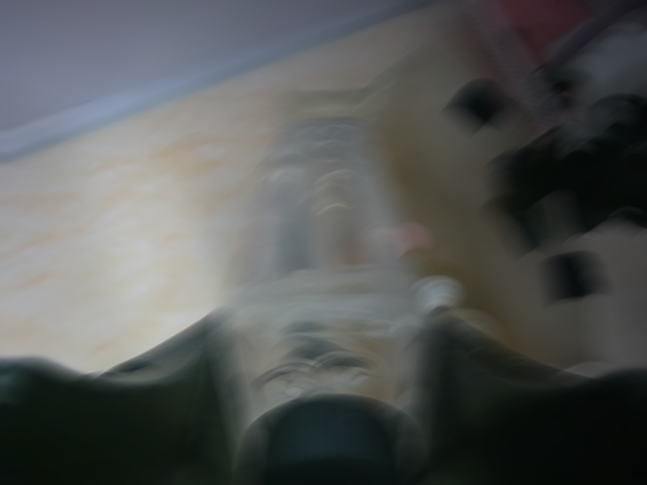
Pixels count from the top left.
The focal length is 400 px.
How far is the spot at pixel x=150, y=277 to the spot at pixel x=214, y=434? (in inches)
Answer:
19.7 in
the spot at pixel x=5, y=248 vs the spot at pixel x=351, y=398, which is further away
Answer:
the spot at pixel x=5, y=248
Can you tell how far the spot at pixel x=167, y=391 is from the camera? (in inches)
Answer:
2.5 in
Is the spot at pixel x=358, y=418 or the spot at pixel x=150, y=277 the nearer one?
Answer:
the spot at pixel x=358, y=418
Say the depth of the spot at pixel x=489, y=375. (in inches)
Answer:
2.6 in
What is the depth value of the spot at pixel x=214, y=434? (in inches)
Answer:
3.5 in
